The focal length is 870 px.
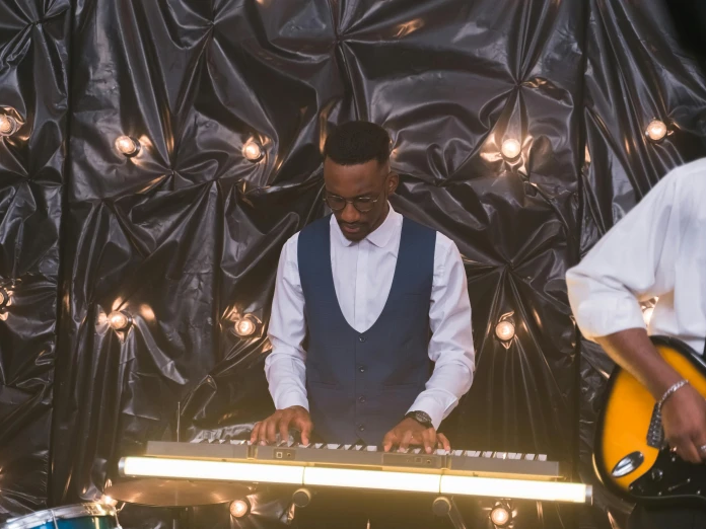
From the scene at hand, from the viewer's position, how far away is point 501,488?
1.95 meters

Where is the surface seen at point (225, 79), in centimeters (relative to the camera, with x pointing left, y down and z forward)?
(52, -76, 356)

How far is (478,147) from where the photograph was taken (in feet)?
11.3

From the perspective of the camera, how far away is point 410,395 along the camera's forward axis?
293 cm

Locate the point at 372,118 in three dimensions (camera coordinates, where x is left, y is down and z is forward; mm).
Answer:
(-79, -586, 3467)

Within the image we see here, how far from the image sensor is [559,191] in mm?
3380

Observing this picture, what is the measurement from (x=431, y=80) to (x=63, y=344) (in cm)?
186

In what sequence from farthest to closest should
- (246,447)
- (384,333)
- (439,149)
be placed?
(439,149) > (384,333) > (246,447)

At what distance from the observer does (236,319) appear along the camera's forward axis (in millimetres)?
3544

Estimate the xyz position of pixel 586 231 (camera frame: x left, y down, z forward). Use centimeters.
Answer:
(-91, -13, 339)

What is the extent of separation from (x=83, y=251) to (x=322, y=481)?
1986mm

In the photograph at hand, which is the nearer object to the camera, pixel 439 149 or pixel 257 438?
pixel 257 438

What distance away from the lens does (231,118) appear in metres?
3.57

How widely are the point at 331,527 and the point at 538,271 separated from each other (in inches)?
55.6

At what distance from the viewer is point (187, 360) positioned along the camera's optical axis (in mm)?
3548

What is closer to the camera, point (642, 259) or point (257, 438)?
point (642, 259)

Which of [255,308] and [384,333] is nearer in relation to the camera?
[384,333]

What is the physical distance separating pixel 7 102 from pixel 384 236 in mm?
1752

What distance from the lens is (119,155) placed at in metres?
3.61

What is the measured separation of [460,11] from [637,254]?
5.98 ft

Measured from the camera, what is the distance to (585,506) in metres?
3.37

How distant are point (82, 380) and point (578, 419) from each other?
6.58 feet

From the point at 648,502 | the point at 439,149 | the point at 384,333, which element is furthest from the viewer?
the point at 439,149
